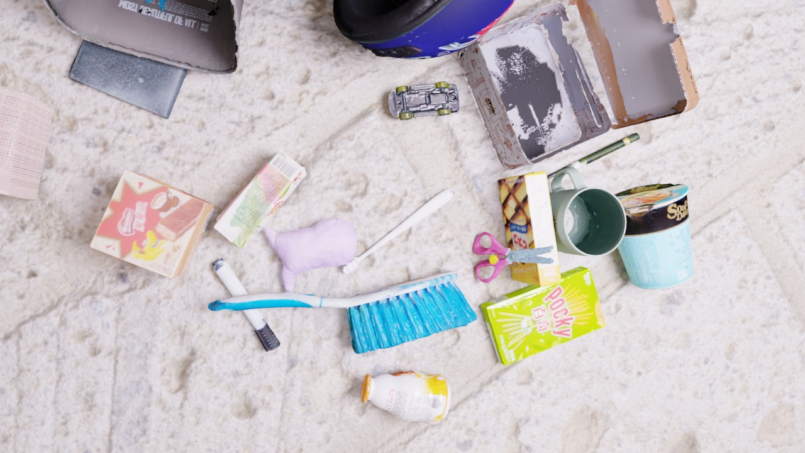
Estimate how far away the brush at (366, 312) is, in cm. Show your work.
Opposite edges: (208, 307), (456, 279)
True span across the line of sight ≈ 30.7 cm
Span in the image = sqrt((456 - 208)^2 + (307 - 279)^2) = 250 px
Focal length ≈ 580 px
Depth = focal length * true span / span in the image = 580 * 30.7 / 250 = 71.2 cm
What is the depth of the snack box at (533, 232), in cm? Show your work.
Opposite edges: (521, 175), (538, 286)
True span across the line of sight ≈ 14.3 cm
Span in the image = sqrt((538 - 521)^2 + (286 - 175)^2) = 112 px
Depth = focal length * true span / span in the image = 580 * 14.3 / 112 = 74.1 cm
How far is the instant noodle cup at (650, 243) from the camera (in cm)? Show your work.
Opposite edges: (654, 184), (654, 289)
True span across the line of sight ≈ 13.9 cm
Span in the image = 289 - 184 = 105 px
Depth = focal length * true span / span in the image = 580 * 13.9 / 105 = 76.8 cm
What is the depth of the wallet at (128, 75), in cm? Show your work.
Opposite edges: (77, 53), (178, 94)
True span across the line of sight ≈ 12.8 cm
Span in the image = sqrt((178 - 77)^2 + (94 - 53)^2) = 109 px
Depth = focal length * true span / span in the image = 580 * 12.8 / 109 = 68.1 cm
